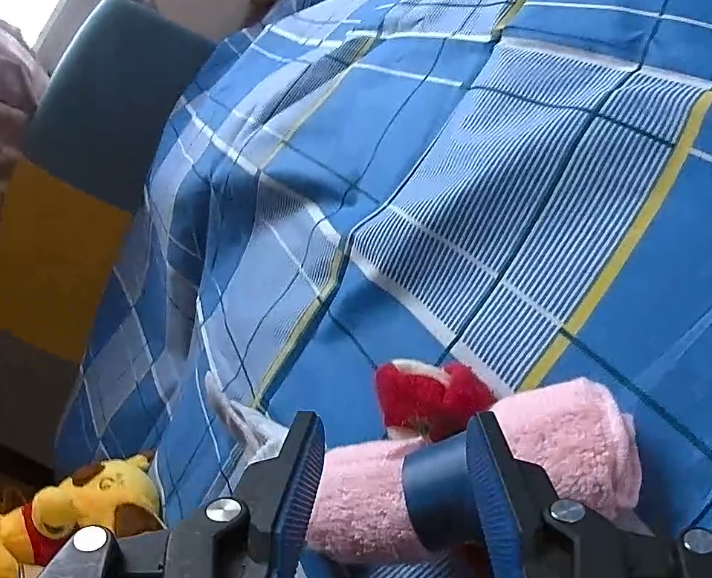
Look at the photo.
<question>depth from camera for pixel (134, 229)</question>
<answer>It's about 76.7 centimeters away.</answer>
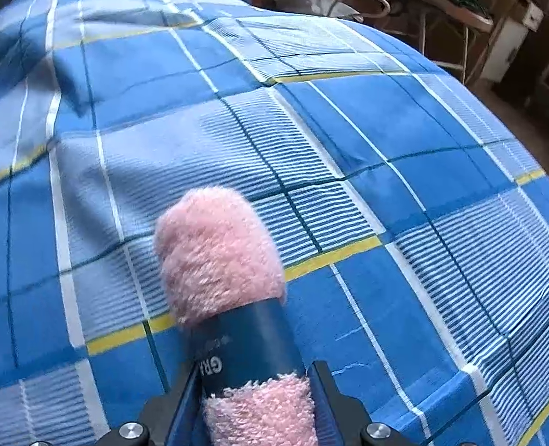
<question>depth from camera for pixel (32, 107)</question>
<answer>It's about 22.0 centimeters away.</answer>
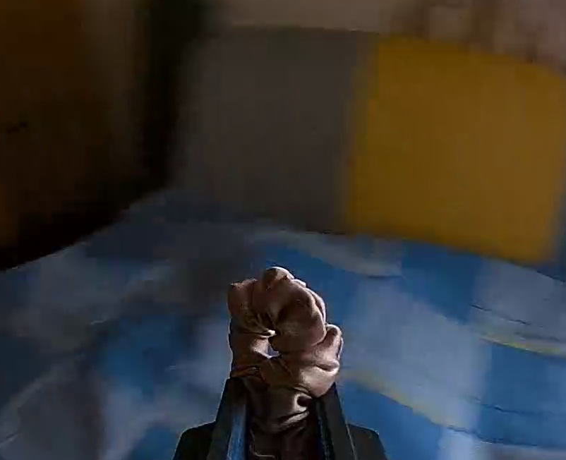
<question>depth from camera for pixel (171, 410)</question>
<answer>It's about 45.4 centimeters away.</answer>
